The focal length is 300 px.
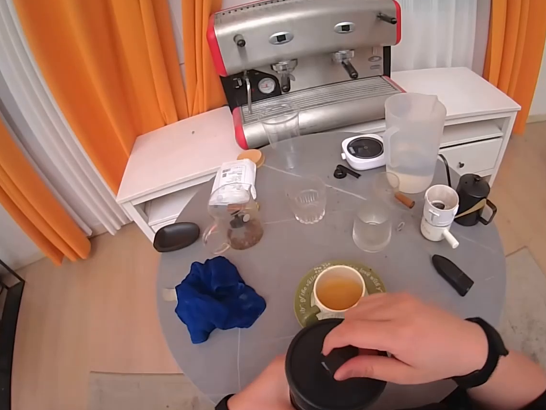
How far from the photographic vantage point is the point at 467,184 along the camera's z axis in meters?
0.506

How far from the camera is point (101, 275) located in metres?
1.457

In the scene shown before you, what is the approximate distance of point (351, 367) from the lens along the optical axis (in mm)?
191

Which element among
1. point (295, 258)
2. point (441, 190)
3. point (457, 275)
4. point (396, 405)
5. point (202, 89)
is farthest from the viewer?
point (202, 89)

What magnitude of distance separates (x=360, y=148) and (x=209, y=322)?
54.0 centimetres

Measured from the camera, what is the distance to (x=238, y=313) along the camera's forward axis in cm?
50.8

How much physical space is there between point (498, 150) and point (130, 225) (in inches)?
83.43

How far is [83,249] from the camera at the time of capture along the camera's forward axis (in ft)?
5.256

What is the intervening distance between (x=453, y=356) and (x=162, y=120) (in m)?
1.416

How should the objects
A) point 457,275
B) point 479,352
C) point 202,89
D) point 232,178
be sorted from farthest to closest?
point 202,89, point 232,178, point 457,275, point 479,352

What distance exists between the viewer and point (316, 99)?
37.42 inches

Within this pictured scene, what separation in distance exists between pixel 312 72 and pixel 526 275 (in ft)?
4.356

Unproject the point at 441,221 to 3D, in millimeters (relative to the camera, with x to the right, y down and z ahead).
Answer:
(312, 26, 489)

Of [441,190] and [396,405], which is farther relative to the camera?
[441,190]

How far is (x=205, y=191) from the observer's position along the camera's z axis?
76.9 centimetres

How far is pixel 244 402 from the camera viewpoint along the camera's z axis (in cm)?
29.6

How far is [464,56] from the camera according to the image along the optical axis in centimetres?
126.2

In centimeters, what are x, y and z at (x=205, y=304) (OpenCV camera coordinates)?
(-12.0, 17.1, 48.7)

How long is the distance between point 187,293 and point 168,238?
211mm

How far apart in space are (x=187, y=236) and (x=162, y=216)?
55.3 centimetres

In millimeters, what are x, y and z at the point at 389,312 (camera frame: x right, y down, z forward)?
(85, 78, 196)

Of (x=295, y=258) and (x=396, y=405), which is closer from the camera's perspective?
(x=396, y=405)

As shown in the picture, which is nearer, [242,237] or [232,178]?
[242,237]
